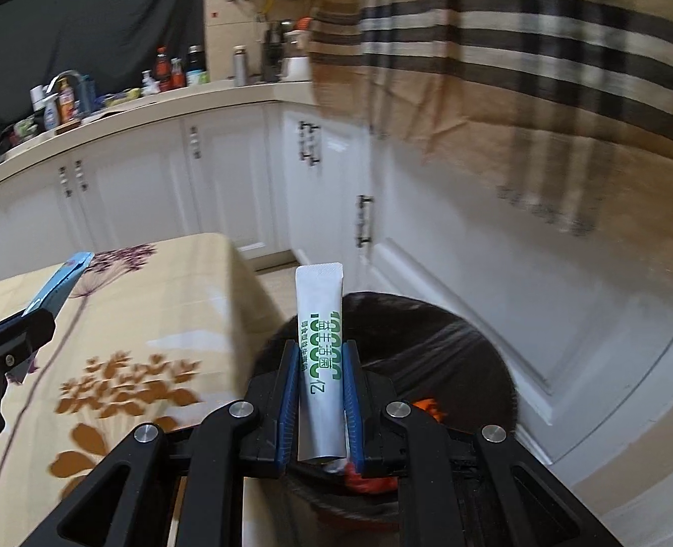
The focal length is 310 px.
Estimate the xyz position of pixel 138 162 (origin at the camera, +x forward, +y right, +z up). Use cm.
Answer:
(85.7, -67.2, 38.3)

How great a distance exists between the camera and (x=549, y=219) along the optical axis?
0.232 m

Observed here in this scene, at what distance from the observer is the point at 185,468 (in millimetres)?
60

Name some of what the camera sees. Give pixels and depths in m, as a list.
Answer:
- blue sachet (63, 281): 0.115 m
- black-lined trash bin (462, 347): 0.340 m

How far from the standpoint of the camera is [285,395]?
8.6 centimetres

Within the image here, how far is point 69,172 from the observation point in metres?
0.734

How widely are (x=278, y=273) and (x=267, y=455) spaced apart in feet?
4.218

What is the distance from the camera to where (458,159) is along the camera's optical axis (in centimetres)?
30.1

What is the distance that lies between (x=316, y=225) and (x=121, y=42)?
1404 millimetres

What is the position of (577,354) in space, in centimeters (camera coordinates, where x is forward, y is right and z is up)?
(26.4, 27.3, -9.0)

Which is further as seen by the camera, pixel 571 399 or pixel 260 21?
pixel 260 21

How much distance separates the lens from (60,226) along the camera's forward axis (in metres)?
0.803

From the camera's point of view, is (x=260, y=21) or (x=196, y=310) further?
(x=260, y=21)

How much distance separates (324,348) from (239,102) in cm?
103.7

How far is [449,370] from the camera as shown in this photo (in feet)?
1.120

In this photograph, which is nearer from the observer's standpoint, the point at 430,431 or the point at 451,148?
the point at 430,431

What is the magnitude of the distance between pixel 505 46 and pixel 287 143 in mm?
899

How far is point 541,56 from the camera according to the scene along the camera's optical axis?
0.169 m
